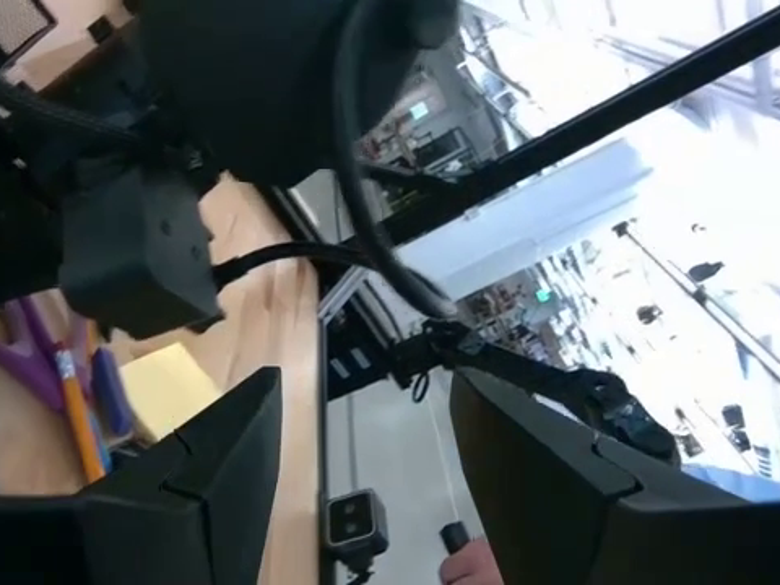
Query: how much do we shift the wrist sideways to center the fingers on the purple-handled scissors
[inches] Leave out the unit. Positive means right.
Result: -6.5
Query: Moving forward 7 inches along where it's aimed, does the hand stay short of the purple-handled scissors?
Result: no
